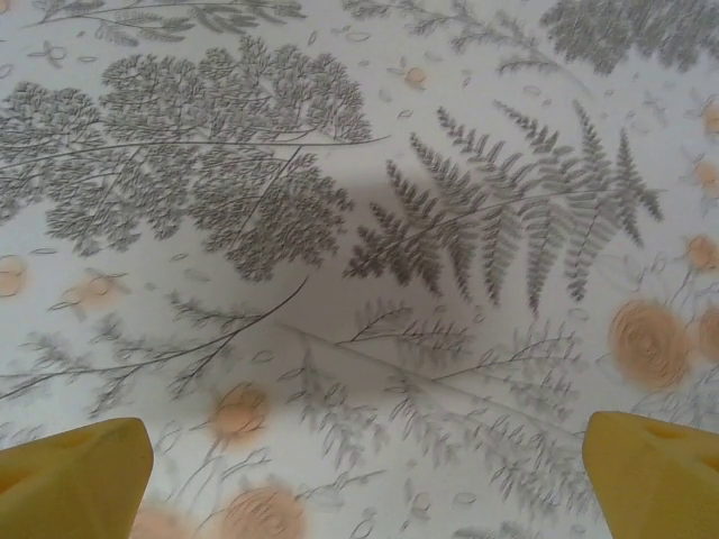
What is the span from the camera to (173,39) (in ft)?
0.602

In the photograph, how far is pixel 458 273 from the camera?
183 millimetres

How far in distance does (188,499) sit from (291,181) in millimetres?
121

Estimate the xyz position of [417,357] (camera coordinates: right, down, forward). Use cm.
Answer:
(2.1, 3.5, 17.2)

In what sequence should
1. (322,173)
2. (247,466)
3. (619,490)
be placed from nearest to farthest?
(619,490) → (247,466) → (322,173)

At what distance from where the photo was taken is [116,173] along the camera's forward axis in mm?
166

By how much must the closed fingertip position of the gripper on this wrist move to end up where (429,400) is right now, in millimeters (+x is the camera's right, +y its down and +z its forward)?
(25, 15, 76)

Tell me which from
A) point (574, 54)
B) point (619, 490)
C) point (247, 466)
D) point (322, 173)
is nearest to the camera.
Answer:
point (619, 490)

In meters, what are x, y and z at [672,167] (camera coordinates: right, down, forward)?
(0.157, -0.051, 0.219)

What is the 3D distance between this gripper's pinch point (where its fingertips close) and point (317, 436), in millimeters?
72

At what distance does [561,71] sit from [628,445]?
20.0 centimetres

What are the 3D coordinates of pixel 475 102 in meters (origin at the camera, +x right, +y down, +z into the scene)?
(0.053, -0.078, 0.205)

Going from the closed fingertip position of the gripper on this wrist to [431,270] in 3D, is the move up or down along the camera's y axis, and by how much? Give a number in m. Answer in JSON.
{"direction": "up", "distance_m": 0.035}

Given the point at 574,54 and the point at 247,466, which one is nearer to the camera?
the point at 247,466

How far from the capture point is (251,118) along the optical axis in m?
0.182

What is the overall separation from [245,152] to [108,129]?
5.3 centimetres

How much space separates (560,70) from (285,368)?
0.197m

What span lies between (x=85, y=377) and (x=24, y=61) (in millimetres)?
126

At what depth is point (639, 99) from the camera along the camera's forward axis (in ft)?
0.741

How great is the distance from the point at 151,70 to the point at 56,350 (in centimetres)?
11.5

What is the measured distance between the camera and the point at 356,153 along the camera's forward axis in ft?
0.615

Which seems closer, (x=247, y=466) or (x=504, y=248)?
(x=247, y=466)

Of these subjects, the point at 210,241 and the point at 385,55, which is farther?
the point at 385,55

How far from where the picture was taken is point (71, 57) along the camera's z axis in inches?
6.82

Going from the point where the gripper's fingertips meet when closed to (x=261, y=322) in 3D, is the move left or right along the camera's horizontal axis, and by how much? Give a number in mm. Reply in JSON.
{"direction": "left", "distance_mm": 39}

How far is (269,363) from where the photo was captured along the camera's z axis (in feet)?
0.528

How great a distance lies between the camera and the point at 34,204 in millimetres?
158
